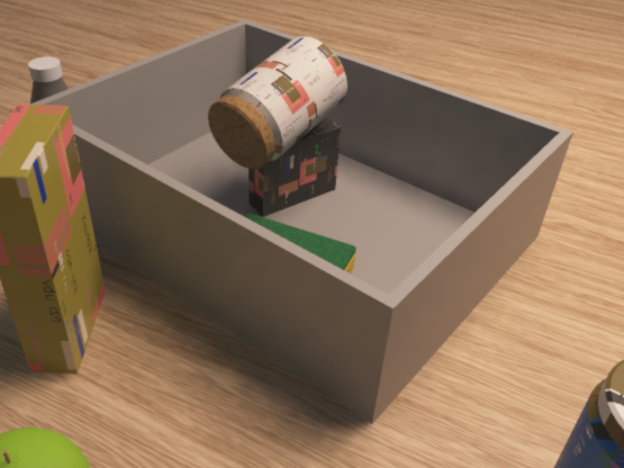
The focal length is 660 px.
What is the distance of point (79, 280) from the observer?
1.665 feet

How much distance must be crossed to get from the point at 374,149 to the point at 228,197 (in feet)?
0.57

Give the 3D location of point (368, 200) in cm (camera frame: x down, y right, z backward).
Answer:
(-3.5, 6.0, -71.3)

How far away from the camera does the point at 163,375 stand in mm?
515

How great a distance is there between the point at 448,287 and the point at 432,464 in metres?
0.13

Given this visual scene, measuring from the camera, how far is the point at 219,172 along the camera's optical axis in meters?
0.74

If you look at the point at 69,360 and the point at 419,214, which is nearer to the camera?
the point at 69,360

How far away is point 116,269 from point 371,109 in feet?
1.05

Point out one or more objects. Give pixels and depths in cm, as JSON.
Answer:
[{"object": "jar", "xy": [278, 102], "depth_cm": 57.3}, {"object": "box", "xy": [41, 234], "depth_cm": 42.4}]

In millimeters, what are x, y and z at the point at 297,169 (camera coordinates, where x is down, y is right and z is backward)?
(-65, -15, -672)

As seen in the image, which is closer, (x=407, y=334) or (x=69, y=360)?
(x=407, y=334)

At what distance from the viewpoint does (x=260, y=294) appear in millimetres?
502

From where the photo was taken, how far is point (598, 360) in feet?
1.82

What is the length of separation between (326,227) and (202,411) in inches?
9.76

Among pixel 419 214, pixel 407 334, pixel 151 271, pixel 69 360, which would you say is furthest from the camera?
pixel 419 214

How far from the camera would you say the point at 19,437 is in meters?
0.38

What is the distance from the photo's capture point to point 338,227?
67.2 cm

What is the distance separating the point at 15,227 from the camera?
42.1 centimetres
